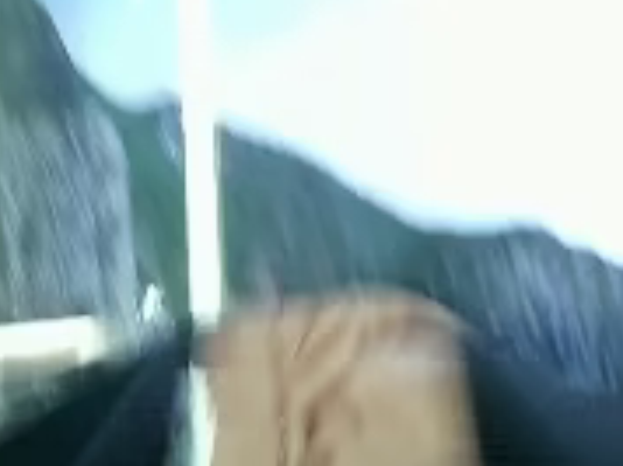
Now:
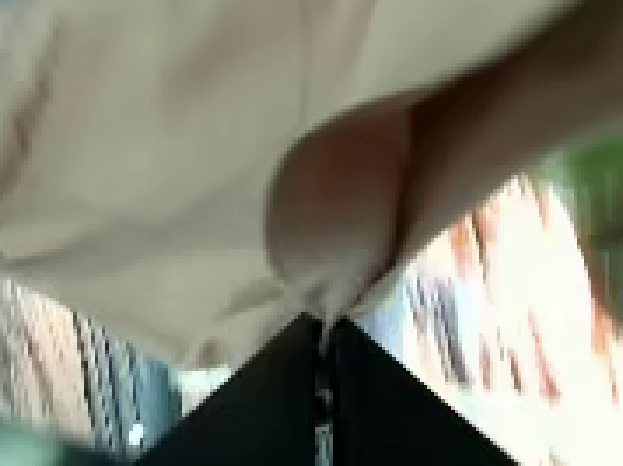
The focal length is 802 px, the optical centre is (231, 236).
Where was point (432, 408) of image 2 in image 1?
on the gripper
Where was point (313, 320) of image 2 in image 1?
on the gripper
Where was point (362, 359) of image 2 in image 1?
on the gripper
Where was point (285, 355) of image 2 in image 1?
on the gripper
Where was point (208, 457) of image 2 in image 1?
on the gripper
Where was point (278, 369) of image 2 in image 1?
on the gripper
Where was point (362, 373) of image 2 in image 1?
on the gripper
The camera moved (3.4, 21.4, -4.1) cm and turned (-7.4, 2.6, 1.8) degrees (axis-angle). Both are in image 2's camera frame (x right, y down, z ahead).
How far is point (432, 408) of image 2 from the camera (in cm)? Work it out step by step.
Match in image 1: it moves with the camera, so can't triangulate
Depth by eye ≈ 11.9 cm
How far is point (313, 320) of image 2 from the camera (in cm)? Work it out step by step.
Match in image 1: it moves with the camera, so can't triangulate
Depth by eye ≈ 15.8 cm
